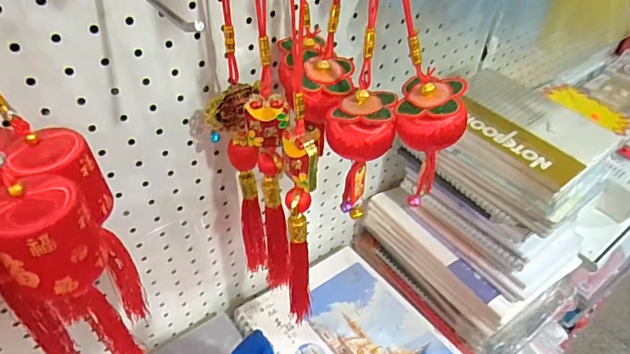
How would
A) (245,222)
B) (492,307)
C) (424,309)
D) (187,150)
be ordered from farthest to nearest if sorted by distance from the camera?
(424,309), (492,307), (245,222), (187,150)

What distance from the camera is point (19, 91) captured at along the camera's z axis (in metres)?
0.315

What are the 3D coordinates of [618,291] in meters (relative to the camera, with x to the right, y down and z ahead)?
(1.101, 0.418, 1.593)

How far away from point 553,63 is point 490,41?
280 mm

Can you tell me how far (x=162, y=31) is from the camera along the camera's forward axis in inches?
13.88

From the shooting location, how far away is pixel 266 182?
40.6 cm

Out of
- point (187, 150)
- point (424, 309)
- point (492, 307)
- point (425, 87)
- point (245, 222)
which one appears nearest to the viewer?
point (425, 87)

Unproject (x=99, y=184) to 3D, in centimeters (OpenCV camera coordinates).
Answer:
(-14.3, 0.5, 30.2)

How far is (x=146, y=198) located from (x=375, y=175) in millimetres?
365

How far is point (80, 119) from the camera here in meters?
0.350

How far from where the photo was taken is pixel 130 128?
0.379 m

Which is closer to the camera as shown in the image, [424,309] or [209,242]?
[209,242]

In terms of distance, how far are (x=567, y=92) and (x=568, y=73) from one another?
113 millimetres

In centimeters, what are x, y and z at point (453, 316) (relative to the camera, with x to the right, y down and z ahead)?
(19.7, 19.7, 62.5)

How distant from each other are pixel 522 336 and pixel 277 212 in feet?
1.382

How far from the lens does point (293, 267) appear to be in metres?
0.442

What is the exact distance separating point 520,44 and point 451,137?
48.5cm

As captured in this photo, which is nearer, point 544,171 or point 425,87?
point 425,87

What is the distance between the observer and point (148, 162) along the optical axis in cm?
41.0

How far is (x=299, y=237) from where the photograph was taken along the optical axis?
0.399 metres

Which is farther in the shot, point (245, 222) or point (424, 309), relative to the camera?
point (424, 309)

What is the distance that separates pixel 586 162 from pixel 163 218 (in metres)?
0.468

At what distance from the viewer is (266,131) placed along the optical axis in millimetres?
360
